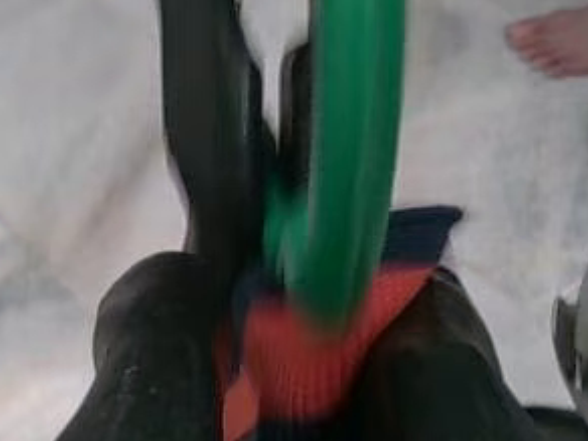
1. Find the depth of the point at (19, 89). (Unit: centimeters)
108 cm
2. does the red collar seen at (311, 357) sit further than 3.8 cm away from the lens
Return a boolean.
True
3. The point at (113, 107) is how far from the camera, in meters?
1.05 m
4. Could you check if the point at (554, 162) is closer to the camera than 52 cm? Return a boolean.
False
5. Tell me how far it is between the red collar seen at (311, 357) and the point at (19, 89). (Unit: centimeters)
109 cm
